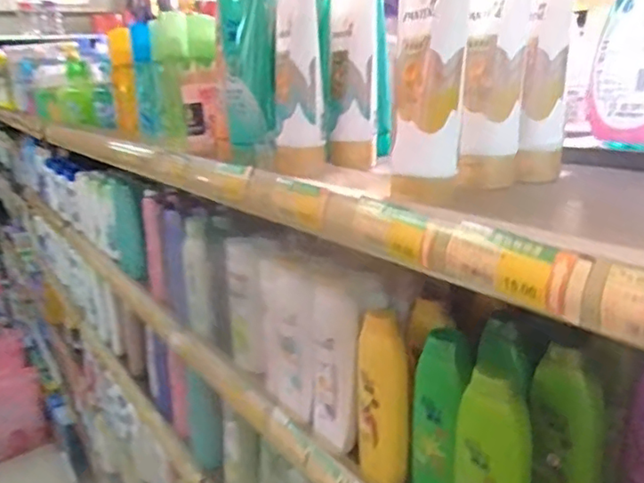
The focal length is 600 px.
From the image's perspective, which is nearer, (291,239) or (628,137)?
(628,137)

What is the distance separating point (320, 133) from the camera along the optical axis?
57.3 centimetres

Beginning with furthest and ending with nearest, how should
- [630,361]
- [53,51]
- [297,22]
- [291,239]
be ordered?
1. [53,51]
2. [291,239]
3. [297,22]
4. [630,361]

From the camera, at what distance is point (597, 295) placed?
301 millimetres

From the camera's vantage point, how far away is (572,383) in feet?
1.484

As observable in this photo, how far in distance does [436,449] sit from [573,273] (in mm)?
230

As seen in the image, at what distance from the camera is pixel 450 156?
0.424 m

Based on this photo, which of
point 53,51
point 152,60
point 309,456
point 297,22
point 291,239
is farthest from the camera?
point 53,51

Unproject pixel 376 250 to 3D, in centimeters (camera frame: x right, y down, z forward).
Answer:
(4.1, 0.7, 44.9)

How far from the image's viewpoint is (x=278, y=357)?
65.9 cm

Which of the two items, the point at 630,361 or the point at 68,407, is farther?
the point at 68,407

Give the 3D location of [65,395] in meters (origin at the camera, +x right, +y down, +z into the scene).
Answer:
(-1.068, 0.641, 2.471)

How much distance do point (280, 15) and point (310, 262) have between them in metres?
0.234

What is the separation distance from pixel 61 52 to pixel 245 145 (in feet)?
5.822

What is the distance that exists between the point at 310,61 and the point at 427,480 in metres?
0.377

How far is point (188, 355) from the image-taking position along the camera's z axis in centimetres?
91.1

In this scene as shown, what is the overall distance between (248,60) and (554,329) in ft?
1.276

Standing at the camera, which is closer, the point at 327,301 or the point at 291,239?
the point at 327,301

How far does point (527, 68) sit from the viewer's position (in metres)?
0.463

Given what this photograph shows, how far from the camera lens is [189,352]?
90.5 cm

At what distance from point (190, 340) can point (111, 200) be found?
0.482 metres

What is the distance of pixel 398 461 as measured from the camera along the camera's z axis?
1.738ft

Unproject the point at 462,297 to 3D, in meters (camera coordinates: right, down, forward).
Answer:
(0.144, 0.057, 0.607)
